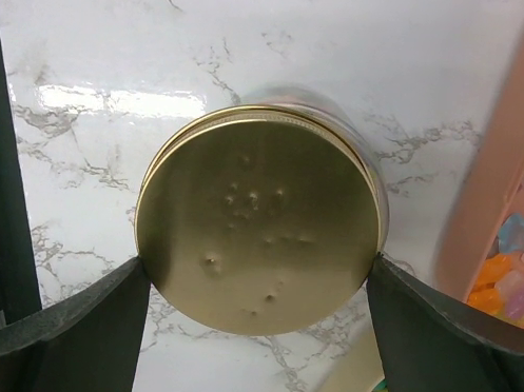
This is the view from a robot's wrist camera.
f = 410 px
(1) how wide the gold lid is?
A: 156 mm
B: 78 mm
C: 39 mm
D: 19 mm
Solution: B
